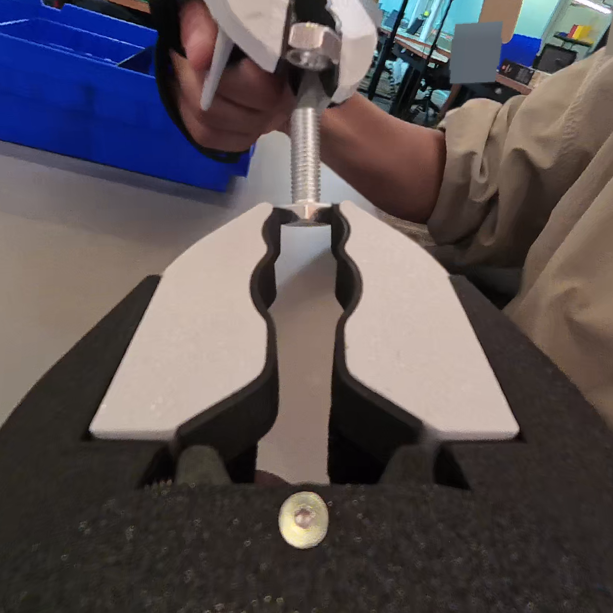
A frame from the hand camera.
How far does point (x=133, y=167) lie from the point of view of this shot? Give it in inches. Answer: 15.4 in
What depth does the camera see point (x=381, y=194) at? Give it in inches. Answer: 14.1 in
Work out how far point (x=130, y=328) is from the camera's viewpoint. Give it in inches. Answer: 3.3 in
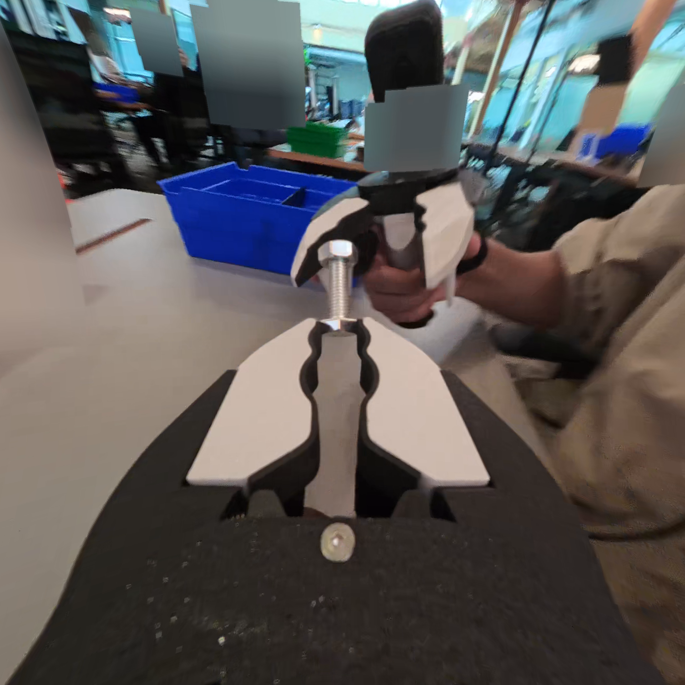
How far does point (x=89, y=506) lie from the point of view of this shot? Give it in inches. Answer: 7.0 in
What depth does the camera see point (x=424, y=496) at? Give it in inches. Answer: 2.3 in
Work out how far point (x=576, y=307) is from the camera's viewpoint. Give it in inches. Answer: 13.4 in
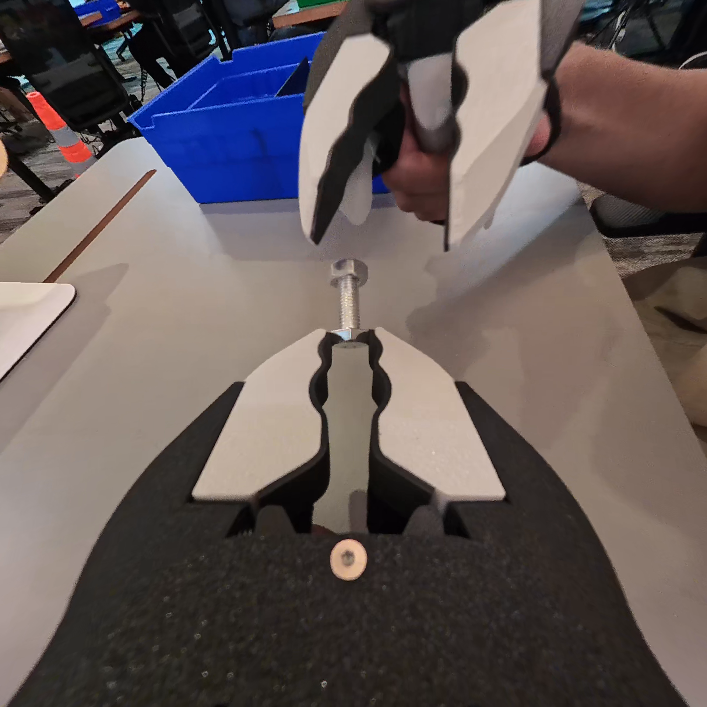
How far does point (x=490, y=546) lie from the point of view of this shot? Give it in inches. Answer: 2.1 in
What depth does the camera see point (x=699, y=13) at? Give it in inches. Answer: 68.8 in
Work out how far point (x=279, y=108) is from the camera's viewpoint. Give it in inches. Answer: 11.0 in
